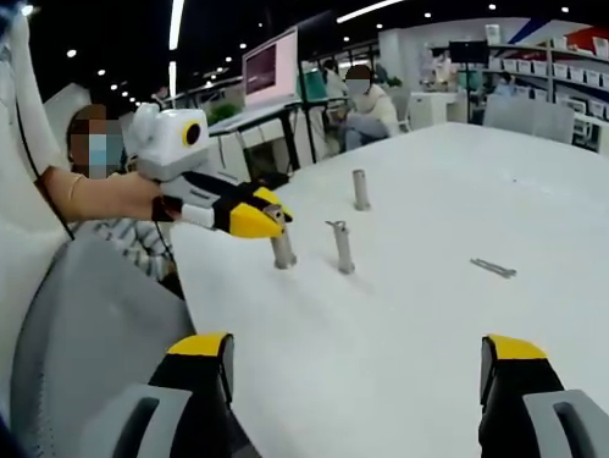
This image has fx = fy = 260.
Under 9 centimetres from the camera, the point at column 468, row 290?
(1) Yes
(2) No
2
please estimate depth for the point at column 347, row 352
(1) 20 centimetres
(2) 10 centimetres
1
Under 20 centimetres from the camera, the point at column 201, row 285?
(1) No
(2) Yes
1
